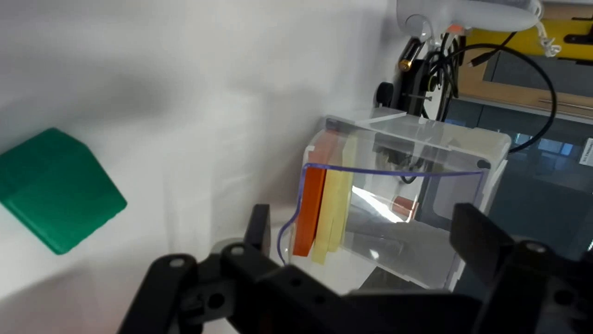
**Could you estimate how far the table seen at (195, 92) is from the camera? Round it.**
18 cm

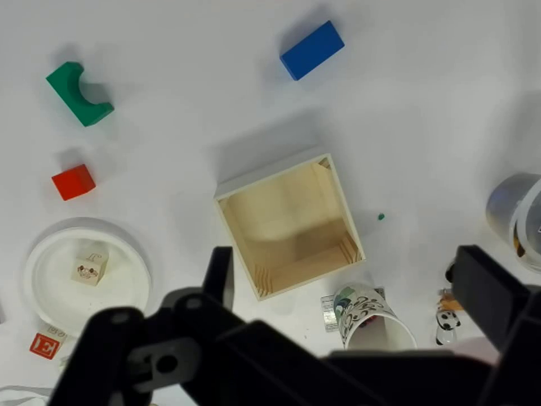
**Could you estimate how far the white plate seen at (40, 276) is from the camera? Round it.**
52 cm

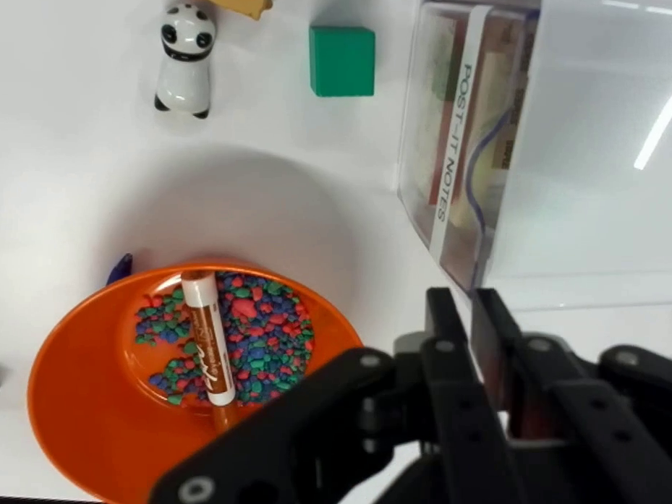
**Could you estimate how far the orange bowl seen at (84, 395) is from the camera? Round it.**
32 cm

